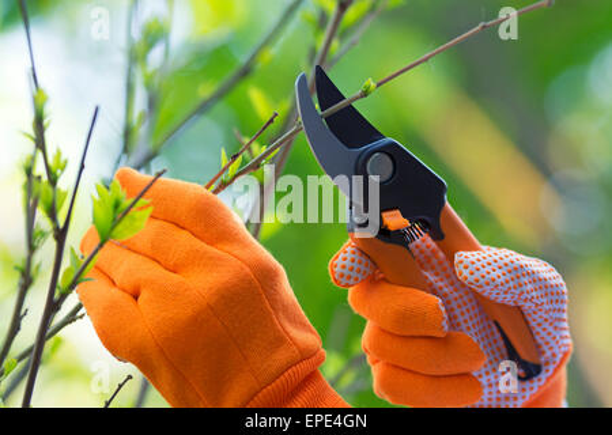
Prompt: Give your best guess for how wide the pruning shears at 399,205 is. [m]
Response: 0.056 m

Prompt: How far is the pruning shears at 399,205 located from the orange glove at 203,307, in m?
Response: 0.119 m

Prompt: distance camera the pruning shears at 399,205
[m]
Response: 0.456 m

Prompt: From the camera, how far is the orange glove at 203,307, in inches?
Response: 16.3 in

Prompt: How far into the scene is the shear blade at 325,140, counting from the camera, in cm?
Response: 43.4 cm

